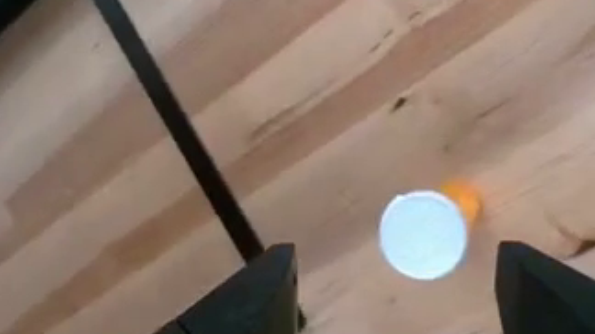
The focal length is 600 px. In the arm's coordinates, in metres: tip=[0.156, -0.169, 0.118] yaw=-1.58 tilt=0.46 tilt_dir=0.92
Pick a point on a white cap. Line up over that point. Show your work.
White cap: pixel (421, 226)
Spot straight below the gripper: (503, 182)
Error right in the picture: about -0.015 m
Error up in the picture: about -0.007 m
Picture right, in the arm's axes = (cos(yaw), sin(yaw)) = (cos(-1.58), sin(-1.58)) = (-0.009, -1.000)
Picture up, in the arm's axes = (-sin(yaw), cos(yaw)) = (1.000, -0.009)
Move = error right * picture right + error up * picture up = -0.015 * (-0.009, -1.000) + (-0.007) * (1.000, -0.009) = (-0.007, 0.015) m
Goal = tip + move = (0.156, -0.169) + (-0.007, 0.015) = (0.149, -0.154) m
Length of the move = sqrt((-0.007)^2 + 0.015^2) = 0.017 m
Lined up to begin with (within 0.02 m)? 0.017 < 0.02, so yes
